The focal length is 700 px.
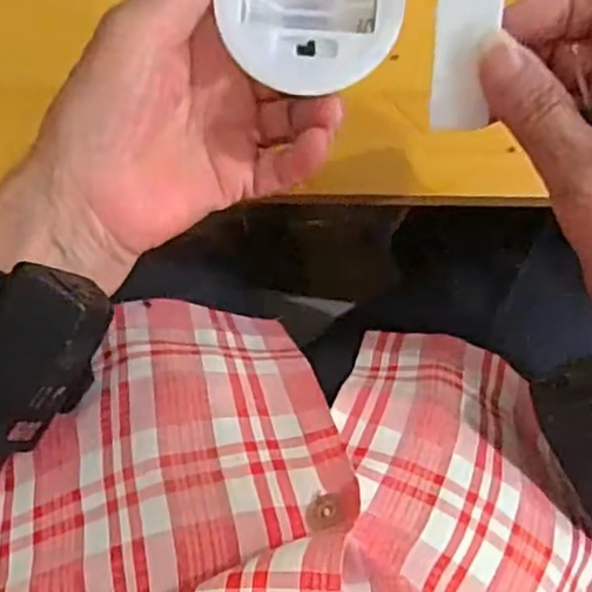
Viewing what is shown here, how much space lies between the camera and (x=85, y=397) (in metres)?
0.28

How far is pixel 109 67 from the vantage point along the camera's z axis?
10.31 inches

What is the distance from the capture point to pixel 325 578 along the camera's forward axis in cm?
19.5

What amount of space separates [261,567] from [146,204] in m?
0.15

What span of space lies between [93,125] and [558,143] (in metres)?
0.16

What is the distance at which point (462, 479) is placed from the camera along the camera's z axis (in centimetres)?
25.6

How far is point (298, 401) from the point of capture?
278 millimetres

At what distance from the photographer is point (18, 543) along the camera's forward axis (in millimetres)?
246

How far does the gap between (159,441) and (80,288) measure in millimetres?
62

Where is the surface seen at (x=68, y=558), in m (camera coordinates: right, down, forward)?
(-0.080, 0.092, 0.232)

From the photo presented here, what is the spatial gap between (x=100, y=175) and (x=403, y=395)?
14.7 centimetres

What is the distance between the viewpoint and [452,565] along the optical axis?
0.764 ft

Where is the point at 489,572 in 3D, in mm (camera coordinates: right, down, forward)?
(69, 99, 237)

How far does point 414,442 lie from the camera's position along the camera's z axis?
0.867ft

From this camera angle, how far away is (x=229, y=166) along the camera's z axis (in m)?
0.31

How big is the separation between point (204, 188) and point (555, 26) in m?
0.14

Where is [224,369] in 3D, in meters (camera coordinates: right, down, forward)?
(-0.030, 0.033, 0.295)

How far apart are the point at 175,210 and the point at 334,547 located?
0.15 metres
